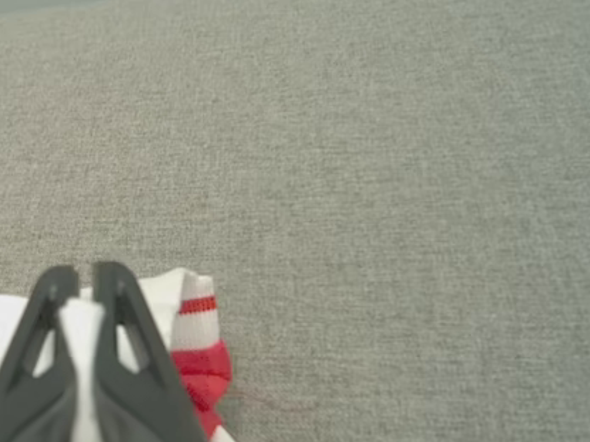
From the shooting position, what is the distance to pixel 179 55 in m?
0.311

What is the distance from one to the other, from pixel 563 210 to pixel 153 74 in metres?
0.159

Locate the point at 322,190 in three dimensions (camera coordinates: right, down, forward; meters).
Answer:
(0.008, -0.010, 0.247)

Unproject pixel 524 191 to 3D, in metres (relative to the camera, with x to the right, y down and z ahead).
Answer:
(0.067, -0.009, 0.247)

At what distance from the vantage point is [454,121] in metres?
0.271

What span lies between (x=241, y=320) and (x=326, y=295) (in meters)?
0.026

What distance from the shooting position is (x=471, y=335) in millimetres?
210

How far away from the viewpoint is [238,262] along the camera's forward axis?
224mm

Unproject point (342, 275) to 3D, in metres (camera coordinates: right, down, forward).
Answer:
(0.013, 0.016, 0.222)

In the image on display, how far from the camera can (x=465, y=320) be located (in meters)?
0.213

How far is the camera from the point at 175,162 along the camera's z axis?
0.844 feet

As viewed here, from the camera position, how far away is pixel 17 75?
0.306 m

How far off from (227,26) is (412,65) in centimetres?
8.4

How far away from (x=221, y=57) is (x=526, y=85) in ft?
0.372

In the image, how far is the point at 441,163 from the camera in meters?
0.256

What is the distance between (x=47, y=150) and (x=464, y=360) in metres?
0.162

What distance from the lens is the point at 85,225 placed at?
9.25 inches

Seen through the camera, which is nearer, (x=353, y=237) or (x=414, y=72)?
(x=353, y=237)

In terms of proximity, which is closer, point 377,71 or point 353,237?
point 353,237

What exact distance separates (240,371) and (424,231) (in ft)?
0.242
